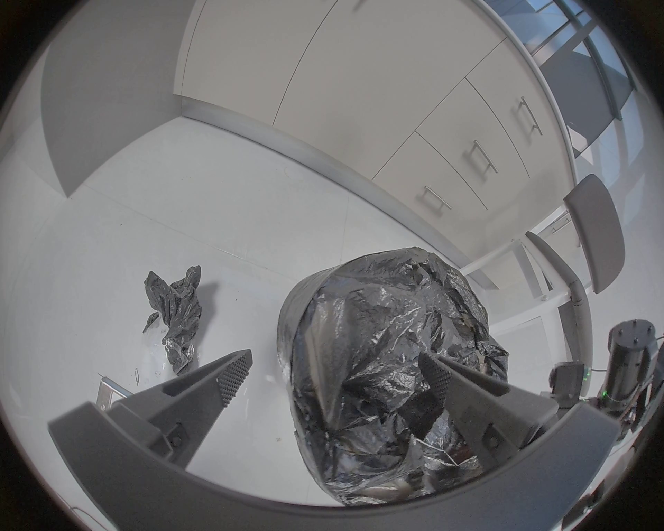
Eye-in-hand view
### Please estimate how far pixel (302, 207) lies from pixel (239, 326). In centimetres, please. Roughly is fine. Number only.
37

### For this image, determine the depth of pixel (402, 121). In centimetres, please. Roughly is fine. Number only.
41

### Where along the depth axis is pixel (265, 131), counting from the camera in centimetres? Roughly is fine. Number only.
51

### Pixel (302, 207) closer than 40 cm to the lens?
no

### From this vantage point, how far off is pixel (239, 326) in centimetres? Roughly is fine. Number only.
30

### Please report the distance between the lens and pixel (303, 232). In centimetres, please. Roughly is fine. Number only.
47

